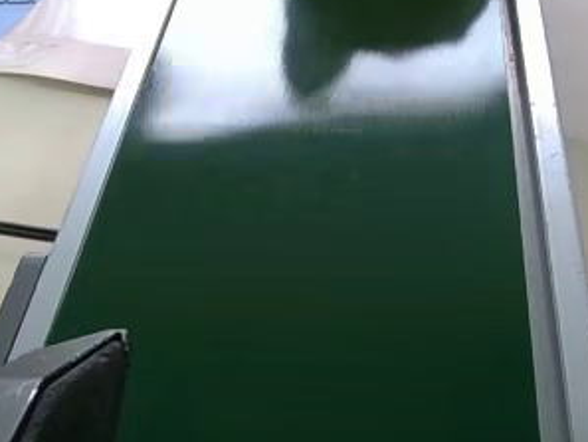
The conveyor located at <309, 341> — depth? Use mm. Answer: Estimated at 127 mm.
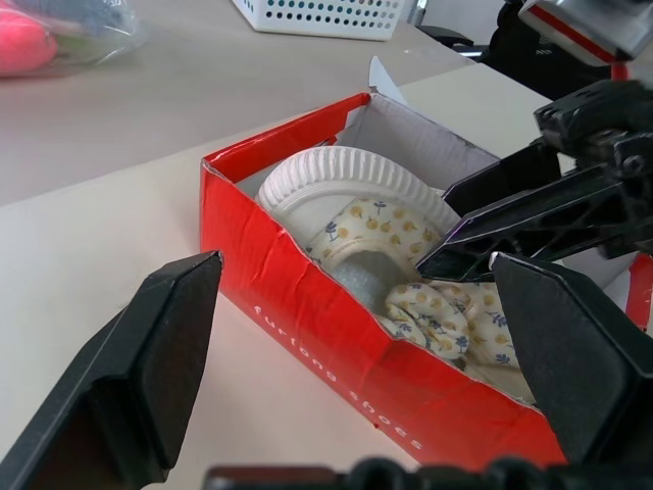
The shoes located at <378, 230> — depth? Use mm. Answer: Estimated at 180 mm.
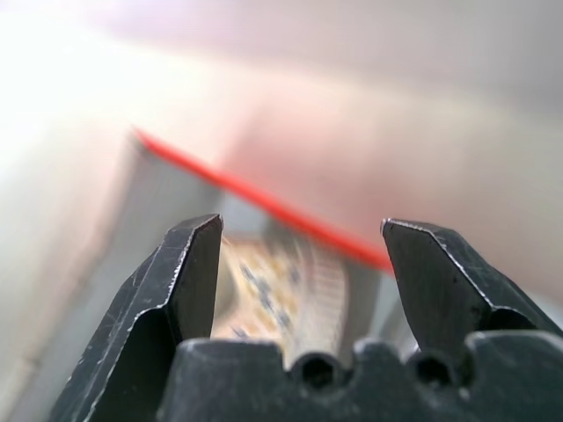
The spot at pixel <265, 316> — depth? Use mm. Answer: Estimated at 160 mm.
